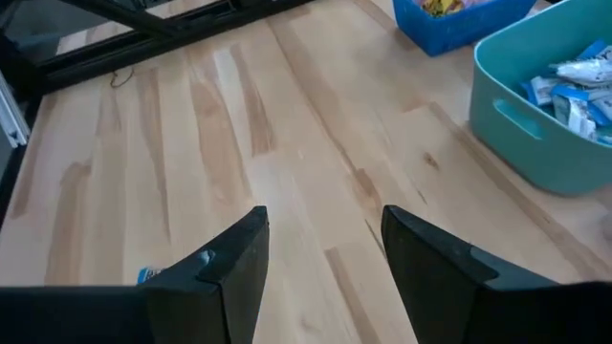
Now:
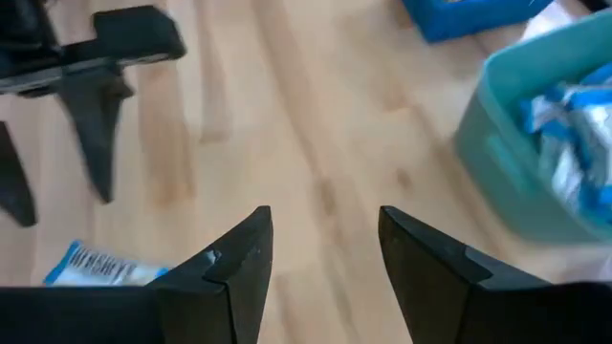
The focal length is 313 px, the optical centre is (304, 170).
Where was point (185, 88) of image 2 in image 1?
[235, 119]
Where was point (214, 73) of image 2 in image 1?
[257, 105]
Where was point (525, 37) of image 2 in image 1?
hidden
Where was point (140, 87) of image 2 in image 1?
[198, 121]
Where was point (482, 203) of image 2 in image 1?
[507, 170]
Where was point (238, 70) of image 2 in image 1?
[276, 100]
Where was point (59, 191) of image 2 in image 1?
[140, 207]
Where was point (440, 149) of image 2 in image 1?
[460, 135]
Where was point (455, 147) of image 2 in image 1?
[473, 132]
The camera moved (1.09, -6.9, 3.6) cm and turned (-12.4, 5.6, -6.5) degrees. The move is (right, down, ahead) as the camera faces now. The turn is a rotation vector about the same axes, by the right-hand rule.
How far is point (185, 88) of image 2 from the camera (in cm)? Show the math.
Same point in image 1: (235, 119)
Lens distortion: small
Corrected for the turn = (235, 119) rotated by (12.4, -5.6, 6.5) degrees = (207, 33)
Disparity in y = 33 - 88 = -55 px
Pixels from centre = 33 - 170 = -137 px
Depth = (focal length * move down - pixels from centre * move ahead) / disparity = (313 * (-6.9) - (-137) * 3.6) / (-55) = (-2159.7 - (-493.2)) / (-55) = -1666.5 / (-55) = 30.3 cm
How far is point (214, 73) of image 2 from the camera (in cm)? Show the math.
Same point in image 1: (257, 105)
Lens distortion: small
Corrected for the turn = (257, 105) rotated by (12.4, -5.6, 6.5) degrees = (233, 20)
Disparity in y = 20 - 73 = -53 px
Pixels from centre = 20 - 170 = -150 px
Depth = (focal length * move down - pixels from centre * move ahead) / disparity = (313 * (-6.9) - (-150) * 3.6) / (-53) = (-2159.7 - (-540)) / (-53) = -1619.7 / (-53) = 30.6 cm
